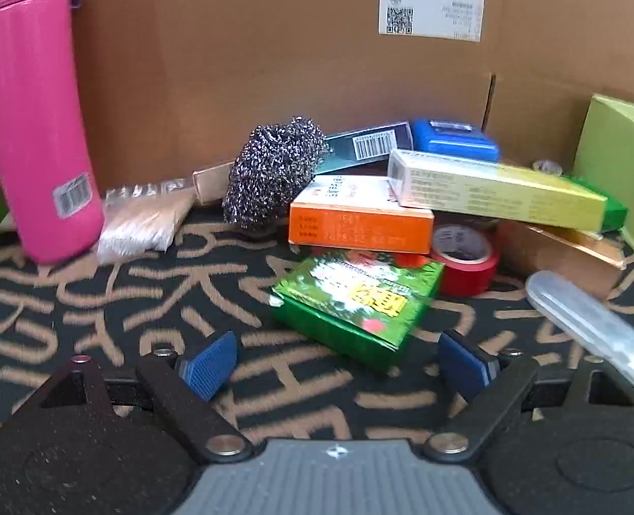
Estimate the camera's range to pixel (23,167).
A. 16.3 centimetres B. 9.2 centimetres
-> A.
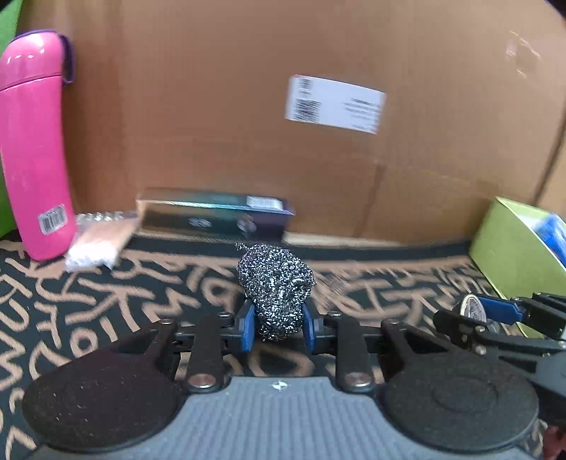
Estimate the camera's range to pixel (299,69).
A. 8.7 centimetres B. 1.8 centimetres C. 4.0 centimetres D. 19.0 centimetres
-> D.
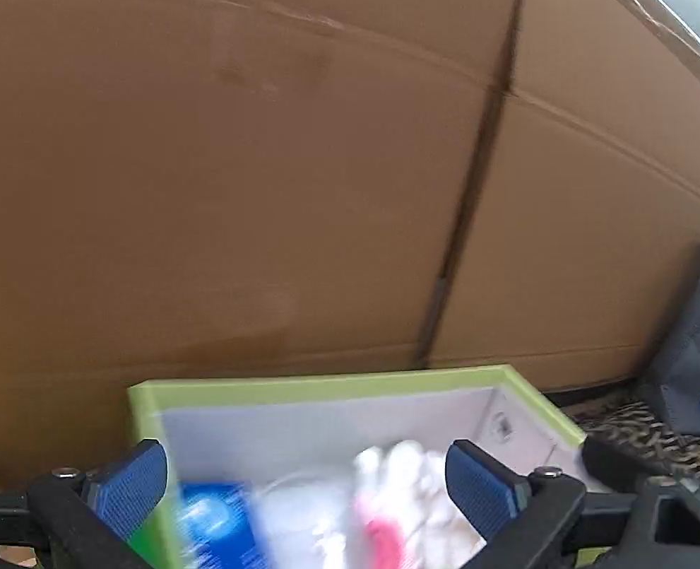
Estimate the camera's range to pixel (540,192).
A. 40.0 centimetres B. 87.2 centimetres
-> A.
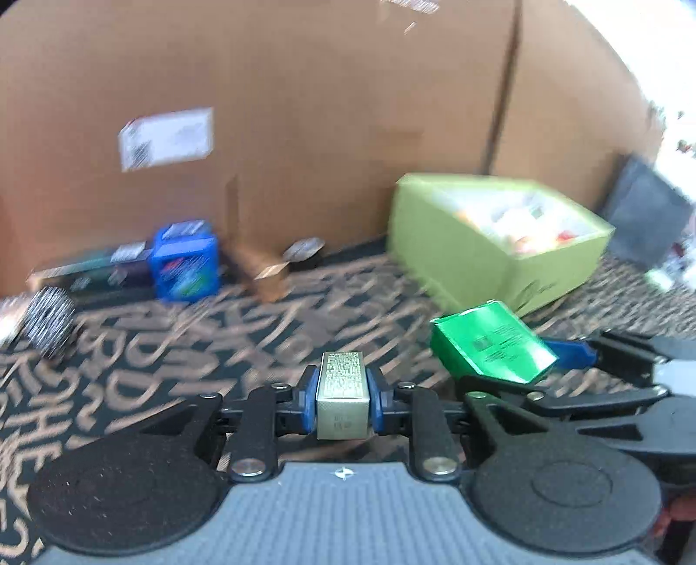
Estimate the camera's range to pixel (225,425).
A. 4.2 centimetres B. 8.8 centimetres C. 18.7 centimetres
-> B.
